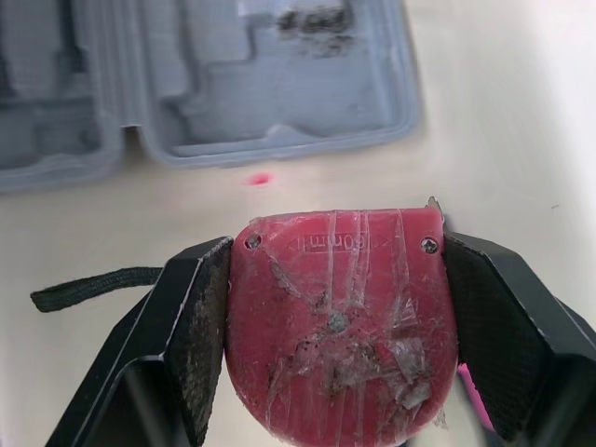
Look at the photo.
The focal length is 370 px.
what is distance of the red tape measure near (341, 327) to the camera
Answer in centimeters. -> About 8.3 cm
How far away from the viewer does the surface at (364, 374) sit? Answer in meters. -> About 0.080 m
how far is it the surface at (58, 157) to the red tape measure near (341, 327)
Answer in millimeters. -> About 144 mm
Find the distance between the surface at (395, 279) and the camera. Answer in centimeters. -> About 8.8 cm
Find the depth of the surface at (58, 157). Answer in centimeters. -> About 15.6 cm
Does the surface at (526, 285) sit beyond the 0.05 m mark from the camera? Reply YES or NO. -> YES
